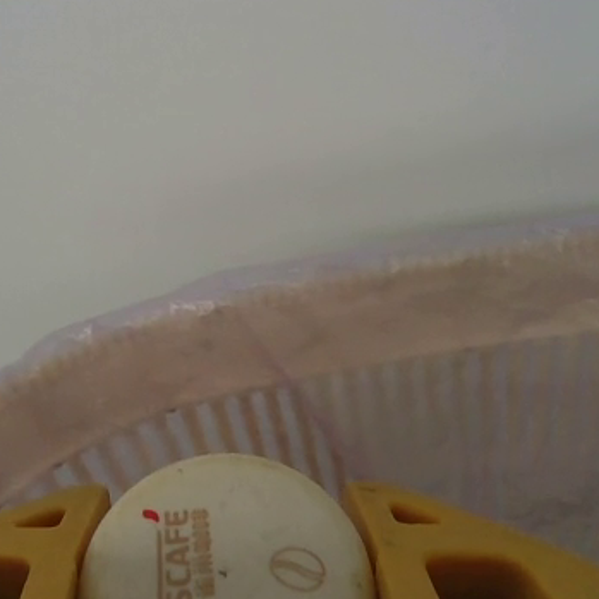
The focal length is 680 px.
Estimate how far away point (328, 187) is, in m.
0.328
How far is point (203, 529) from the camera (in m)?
0.070
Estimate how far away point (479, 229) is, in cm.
33.4
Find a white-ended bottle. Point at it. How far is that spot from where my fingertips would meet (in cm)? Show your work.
Where the fingertips would meet: pixel (227, 521), depth ≈ 9.4 cm
White-ended bottle: pixel (225, 560), depth ≈ 6.7 cm
Ahead = object depth − fingertip depth = 6.7 − 9.4 = -2.7 cm
Right of the fingertips ≈ 0.0 cm
Down from the fingertips ≈ -0.6 cm
Distance = √(ahead² + right² + down²) = √((-2.7)² + 0.0² + (-0.6)²) = 2.8 cm
